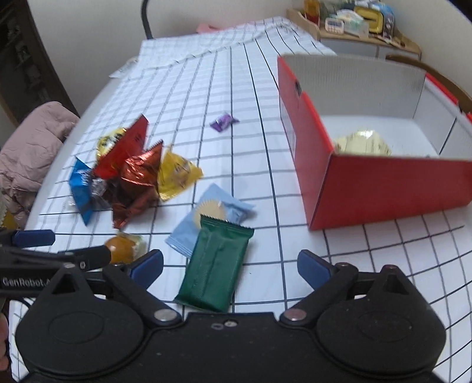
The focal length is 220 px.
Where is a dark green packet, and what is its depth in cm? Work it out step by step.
Position in the image: (216, 265)
Opposite edges: (189, 257), (239, 273)
Apparent size = sqrt((239 - 189)^2 + (273 - 257)^2) = 52 px
Real size: about 4.8 cm
Distance from the camera = focal length * real size / apparent size = 220 * 4.8 / 52 = 20.3 cm
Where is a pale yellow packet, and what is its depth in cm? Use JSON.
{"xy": [362, 142], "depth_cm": 23.5}
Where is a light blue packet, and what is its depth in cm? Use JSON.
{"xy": [188, 230], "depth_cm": 22.8}
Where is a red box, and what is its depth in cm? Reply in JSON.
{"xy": [368, 188], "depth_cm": 15.3}
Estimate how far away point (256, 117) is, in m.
0.34
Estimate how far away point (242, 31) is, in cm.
67.6
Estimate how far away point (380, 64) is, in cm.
23.3
